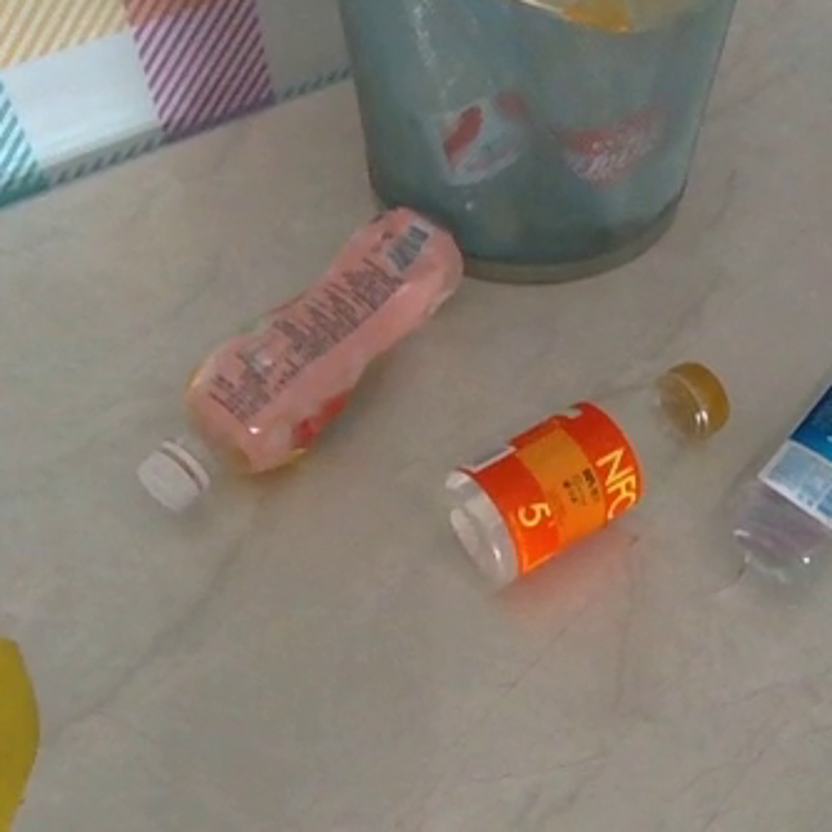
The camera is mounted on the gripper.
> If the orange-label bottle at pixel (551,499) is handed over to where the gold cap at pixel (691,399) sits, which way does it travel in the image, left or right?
right
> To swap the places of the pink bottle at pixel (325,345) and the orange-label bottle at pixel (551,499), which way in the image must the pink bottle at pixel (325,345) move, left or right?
right
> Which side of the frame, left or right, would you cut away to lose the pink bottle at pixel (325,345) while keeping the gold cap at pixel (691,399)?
left
